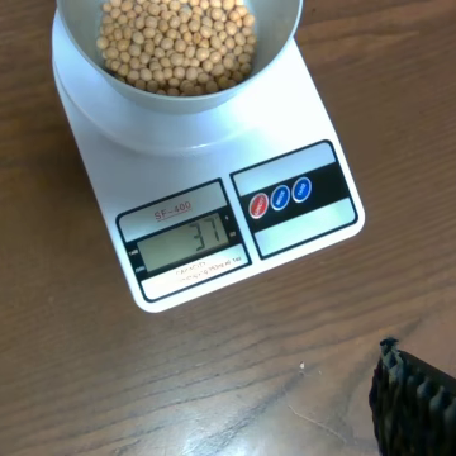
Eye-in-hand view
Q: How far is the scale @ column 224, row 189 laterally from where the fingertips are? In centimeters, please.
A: Approximately 2.8 centimeters to the right.
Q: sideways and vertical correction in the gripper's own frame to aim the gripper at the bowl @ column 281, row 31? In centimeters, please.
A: It's 5.2 centimeters to the right and 7.1 centimeters up.
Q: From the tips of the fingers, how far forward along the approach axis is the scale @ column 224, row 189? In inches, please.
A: 6.6 inches along the approach axis.
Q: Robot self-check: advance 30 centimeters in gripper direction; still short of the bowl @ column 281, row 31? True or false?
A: False.
